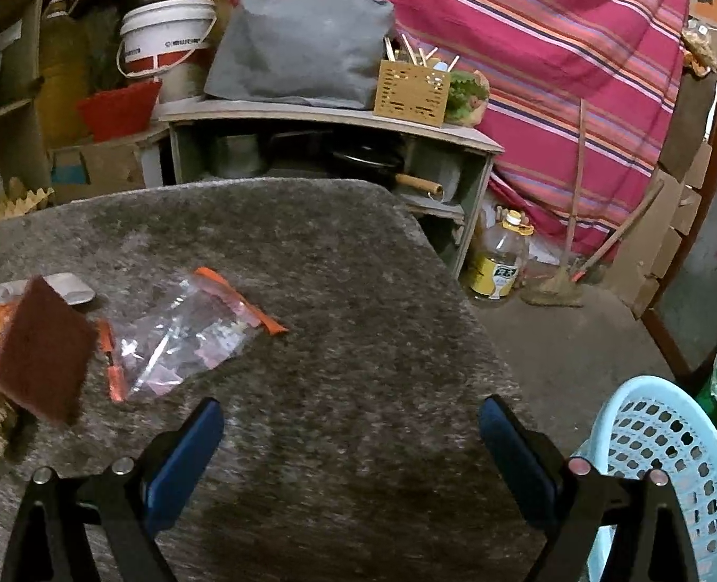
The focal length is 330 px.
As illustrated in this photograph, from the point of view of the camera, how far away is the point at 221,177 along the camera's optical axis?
2.550ft

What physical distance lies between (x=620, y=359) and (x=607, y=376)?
170 mm

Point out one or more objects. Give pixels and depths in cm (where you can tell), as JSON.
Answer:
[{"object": "red basket", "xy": [119, 107], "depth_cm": 51.2}, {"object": "broom", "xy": [560, 279], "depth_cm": 114.3}, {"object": "oil bottle", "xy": [501, 263], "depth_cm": 97.9}, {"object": "white bucket", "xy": [162, 35]}, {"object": "white scrap", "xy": [72, 287], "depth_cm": 18.3}, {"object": "light blue plastic basket", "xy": [667, 466]}]

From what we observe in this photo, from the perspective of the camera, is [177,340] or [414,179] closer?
[177,340]

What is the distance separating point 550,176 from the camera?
3.406ft

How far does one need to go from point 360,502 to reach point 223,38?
1007mm

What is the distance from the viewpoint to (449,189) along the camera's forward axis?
0.74 meters

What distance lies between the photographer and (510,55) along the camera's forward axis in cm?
77.4

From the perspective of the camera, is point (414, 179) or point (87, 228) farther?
point (414, 179)

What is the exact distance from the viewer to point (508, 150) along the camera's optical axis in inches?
39.63

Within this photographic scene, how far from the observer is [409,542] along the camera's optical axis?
11.3 cm

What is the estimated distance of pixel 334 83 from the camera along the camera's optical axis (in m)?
0.63

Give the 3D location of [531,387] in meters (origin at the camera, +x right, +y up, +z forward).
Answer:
(0.505, -0.274, 0.830)

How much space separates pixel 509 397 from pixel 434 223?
0.81m

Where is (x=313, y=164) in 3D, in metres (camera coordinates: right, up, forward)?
(-0.125, 0.361, 0.877)

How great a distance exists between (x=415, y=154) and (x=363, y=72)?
0.847 ft

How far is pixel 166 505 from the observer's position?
0.192 feet

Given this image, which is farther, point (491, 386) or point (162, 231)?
point (162, 231)
